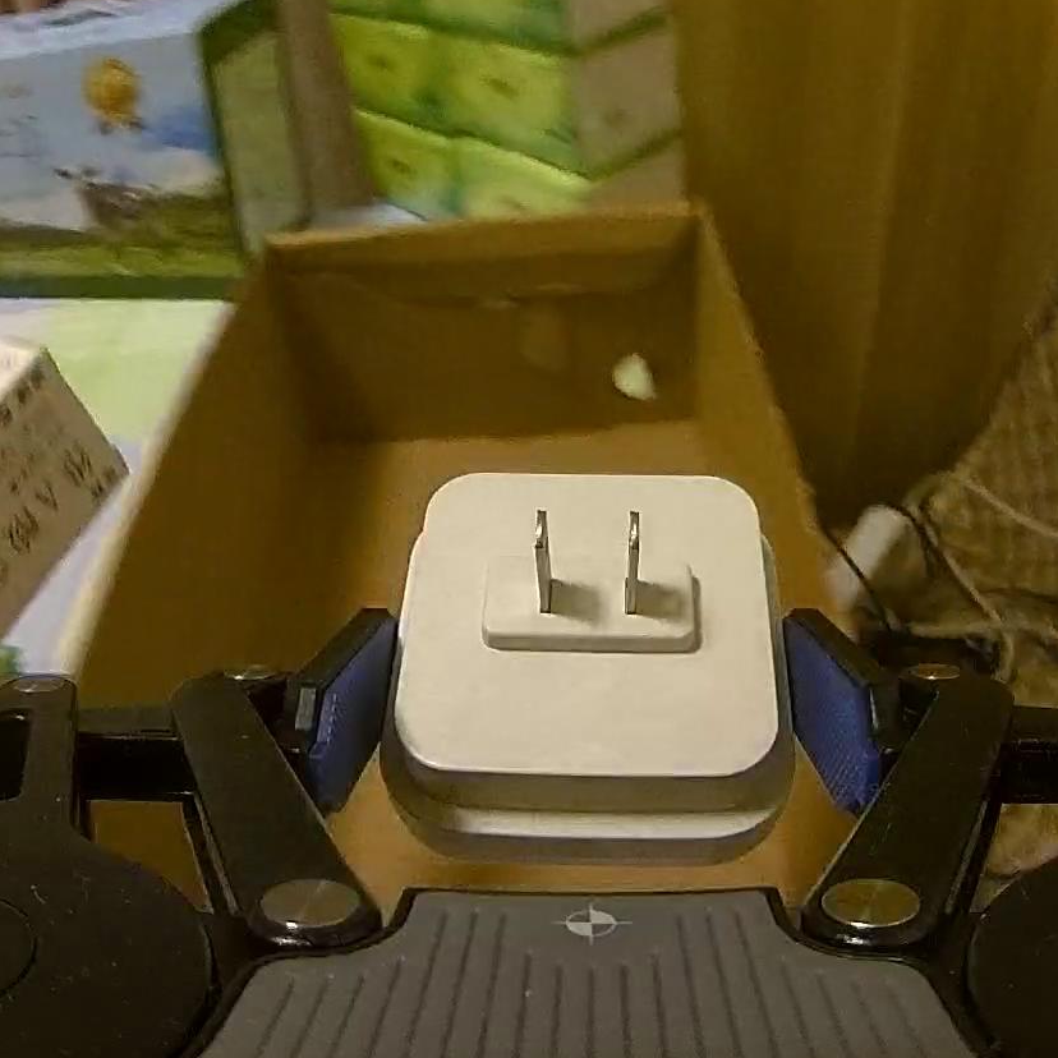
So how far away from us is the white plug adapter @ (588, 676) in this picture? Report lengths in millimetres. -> Along the camera's viewing axis, the white plug adapter @ (588, 676) is 116 mm out.
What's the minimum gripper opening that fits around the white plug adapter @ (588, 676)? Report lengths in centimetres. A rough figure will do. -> Width-wise, the white plug adapter @ (588, 676) comes in at 5 cm.
